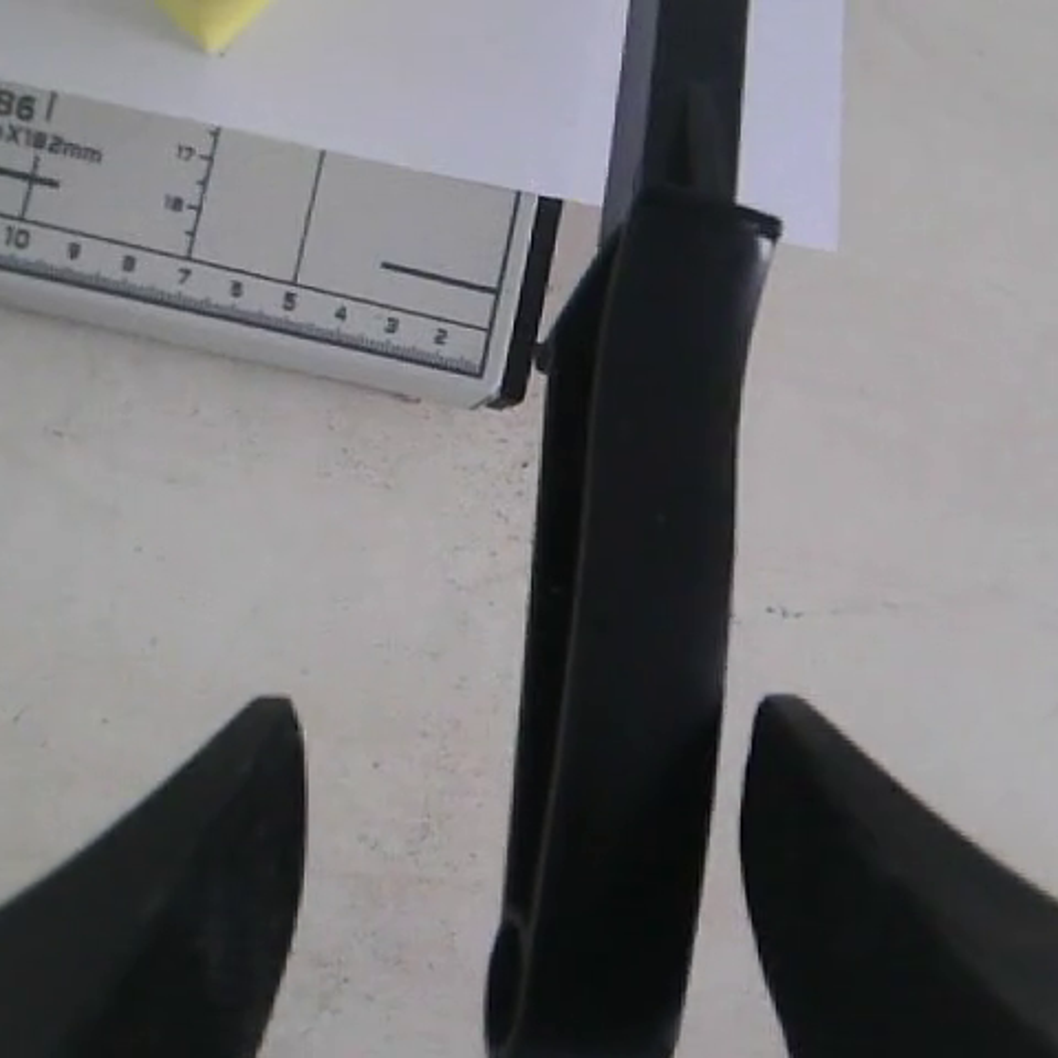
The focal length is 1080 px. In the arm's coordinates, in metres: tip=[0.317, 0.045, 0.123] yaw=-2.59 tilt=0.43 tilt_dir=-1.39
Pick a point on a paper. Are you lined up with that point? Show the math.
Paper: at (477, 89)
Going straight down, the gripper lands at: (529, 771)
Offset right in the picture ≈ 0.005 m (measured parallel to the ground, though from here the point appears left of the landing spot)
Offset up in the picture ≈ 0.117 m
Picture right, in the arm's axes = (cos(yaw), sin(yaw)) = (cos(-2.59), sin(-2.59)) = (-0.852, -0.524)
Picture up, in the arm's axes = (-sin(yaw), cos(yaw)) = (0.524, -0.852)
Move = offset right * picture right + offset up * picture up = 0.005 * (-0.852, -0.524) + 0.117 * (0.524, -0.852) = (0.057, -0.102) m
Goal = tip + move = (0.317, 0.045) + (0.057, -0.102) = (0.374, -0.057) m
Length of the move = sqrt(0.057^2 + (-0.102)^2) = 0.117 m
Lined up (within 0.02 m)? 0.117 >= 0.02, so no
